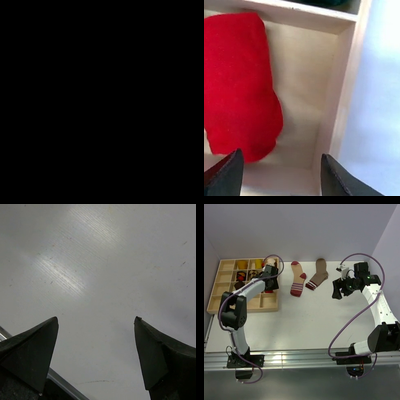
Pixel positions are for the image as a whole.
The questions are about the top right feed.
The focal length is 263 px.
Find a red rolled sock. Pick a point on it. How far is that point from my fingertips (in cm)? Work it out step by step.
Where the fingertips would meet: pixel (282, 158), depth ≈ 14.9 cm
Red rolled sock: pixel (227, 86), depth ≈ 15.8 cm
Ahead = object depth − fingertip depth = 15.8 − 14.9 = 0.9 cm
Right of the fingertips ≈ -3.3 cm
Down from the fingertips ≈ -4.3 cm
Straight-line distance = √(ahead² + right² + down²) = √(0.9² + (-3.3)² + (-4.3)²) = 5.5 cm
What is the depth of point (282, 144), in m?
0.205
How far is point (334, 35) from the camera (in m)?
0.188
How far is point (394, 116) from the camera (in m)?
0.206
